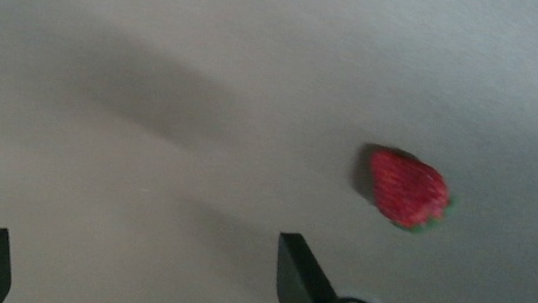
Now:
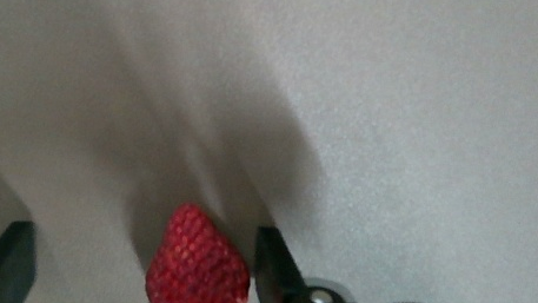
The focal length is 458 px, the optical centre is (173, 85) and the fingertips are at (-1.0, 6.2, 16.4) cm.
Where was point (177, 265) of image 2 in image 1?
[391, 189]
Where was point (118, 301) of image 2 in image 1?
[366, 228]
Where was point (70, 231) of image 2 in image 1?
[315, 204]
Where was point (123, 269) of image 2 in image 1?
[359, 208]
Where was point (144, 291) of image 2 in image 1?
[379, 213]
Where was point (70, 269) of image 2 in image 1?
[327, 225]
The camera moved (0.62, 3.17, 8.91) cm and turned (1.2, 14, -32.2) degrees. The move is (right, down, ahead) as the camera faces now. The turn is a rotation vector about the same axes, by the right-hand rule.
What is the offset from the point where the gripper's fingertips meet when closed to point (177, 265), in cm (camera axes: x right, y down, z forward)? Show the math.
Same point in image 1: (391, 189)
Lens distortion: small, but the parallax is too slight for a reliable depth
Estimated depth ≈ 13.4 cm
Right of the camera = (x - centre x) × depth / focal length = (177 - 173) × 13.4 / 458 = 0.1 cm
Down from the camera = (y - centre y) × depth / focal length = (265 - 85) × 13.4 / 458 = 5.3 cm
Offset = (right, down, depth) - fingertips = (0.1, 5.3, 13.4) - (-1.0, 6.2, 16.4) = (1.1, -0.9, -3.0) cm
Between the fingers? maybe
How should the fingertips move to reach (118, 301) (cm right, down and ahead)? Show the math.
Same point in image 1: (366, 228)
Lens distortion: small
With the camera's turn undone = (366, 228) rotated by (-1.2, -14, 32.2) degrees = (149, 279)
Shift in x = 149 - 118 = 31 px
Pixels from centre = 149 - 173 = -24 px
Depth = (focal length × move right - pixels from centre × move ahead) / shift = (458 × 0.62 - (-24) × 8.91) / 31 = (283.96 - (-213.84)) / 31 = 497.8 / 31 = 16.1 cm
Right of the camera = (x - centre x) × depth / focal length = (118 - 173) × 16.1 / 458 = -1.9 cm
Down from the camera = (y - centre y) × depth / focal length = (301 - 85) × 16.1 / 458 = 7.6 cm
Offset = (right, down, depth) - fingertips = (-1.9, 7.6, 16.1) - (-1.0, 6.2, 16.4) = (-0.9, 1.4, -0.3) cm
Between the fingers? maybe
